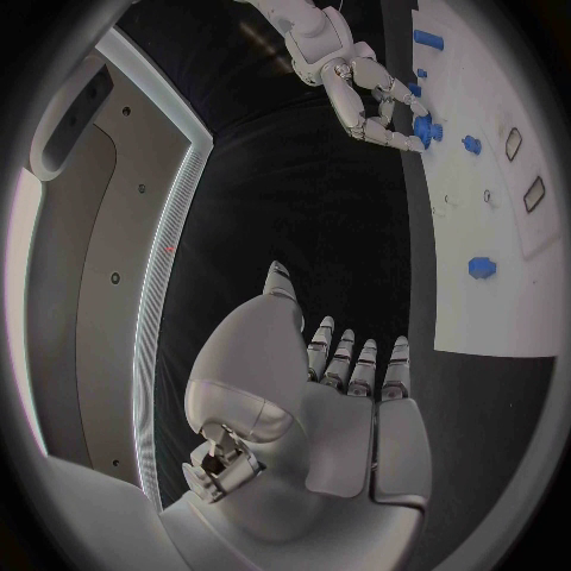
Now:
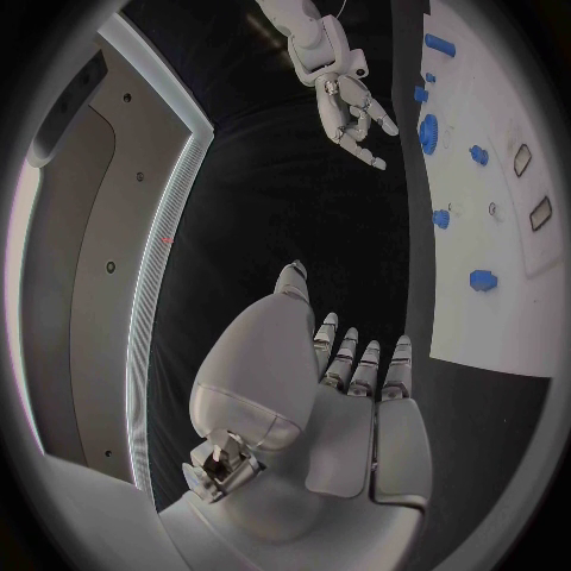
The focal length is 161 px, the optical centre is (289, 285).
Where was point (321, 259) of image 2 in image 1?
[323, 261]
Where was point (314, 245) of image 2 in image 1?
[316, 247]
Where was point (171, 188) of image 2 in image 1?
[173, 198]
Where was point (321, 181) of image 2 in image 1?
[321, 183]
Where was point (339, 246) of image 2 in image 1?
[341, 247]
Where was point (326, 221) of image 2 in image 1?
[327, 223]
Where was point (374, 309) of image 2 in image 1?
[377, 307]
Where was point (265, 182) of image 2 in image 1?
[266, 188]
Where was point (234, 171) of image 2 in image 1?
[235, 179]
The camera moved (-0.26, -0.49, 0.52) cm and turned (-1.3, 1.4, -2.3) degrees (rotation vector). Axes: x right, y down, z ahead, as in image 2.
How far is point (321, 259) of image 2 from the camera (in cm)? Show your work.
In image 1: (323, 261)
Lens distortion: small
Without the rotation = (323, 261) rotated by (1.3, -1.4, 2.3) degrees = (320, 259)
Parallax in x = 320 − 321 = -1 px, too small to triangulate
Depth by eye ≈ 63.8 cm
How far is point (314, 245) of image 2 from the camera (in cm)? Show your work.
In image 1: (316, 247)
Lens distortion: too large to triangulate
Depth by eye ≈ 66.4 cm
